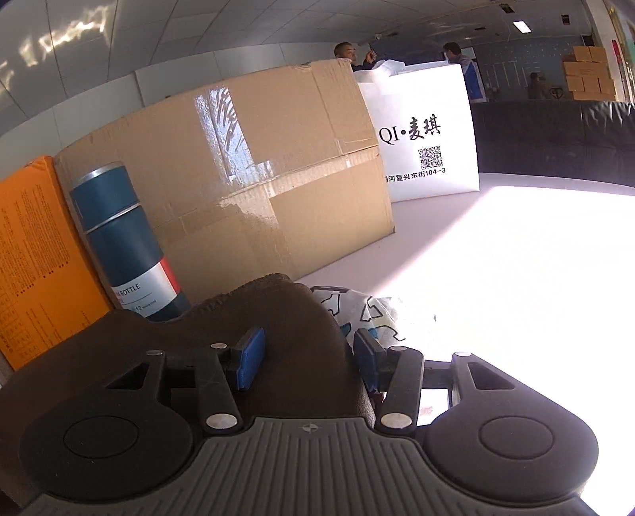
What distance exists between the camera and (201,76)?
333.4 centimetres

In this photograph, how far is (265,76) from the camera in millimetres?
318

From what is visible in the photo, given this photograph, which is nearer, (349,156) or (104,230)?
(104,230)

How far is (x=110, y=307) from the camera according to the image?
29.6cm

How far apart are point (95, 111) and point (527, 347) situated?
430.5 centimetres

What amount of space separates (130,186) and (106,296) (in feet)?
0.49

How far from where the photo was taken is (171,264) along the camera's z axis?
0.33 meters

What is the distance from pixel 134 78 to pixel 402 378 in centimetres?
439.7

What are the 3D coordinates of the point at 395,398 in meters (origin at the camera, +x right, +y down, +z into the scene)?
(0.021, 0.033, 0.065)

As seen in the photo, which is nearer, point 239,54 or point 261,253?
point 261,253

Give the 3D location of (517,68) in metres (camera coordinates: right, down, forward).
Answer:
(4.157, -3.902, 3.804)

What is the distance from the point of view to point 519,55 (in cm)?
360.1

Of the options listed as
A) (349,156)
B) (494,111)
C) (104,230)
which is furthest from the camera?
(494,111)

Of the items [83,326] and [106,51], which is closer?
[83,326]

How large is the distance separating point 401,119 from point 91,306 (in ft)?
1.80

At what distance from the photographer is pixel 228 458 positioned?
0.05m

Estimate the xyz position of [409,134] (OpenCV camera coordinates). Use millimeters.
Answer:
(181, -232, 476)

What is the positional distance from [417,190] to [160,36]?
137.58 inches

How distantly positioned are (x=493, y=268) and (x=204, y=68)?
174.53 inches

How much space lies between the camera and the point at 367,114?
0.38 m

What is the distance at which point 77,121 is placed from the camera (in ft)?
8.35

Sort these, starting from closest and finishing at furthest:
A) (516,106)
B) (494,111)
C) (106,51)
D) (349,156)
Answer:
(349,156) → (516,106) → (494,111) → (106,51)

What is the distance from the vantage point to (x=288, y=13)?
280.2cm
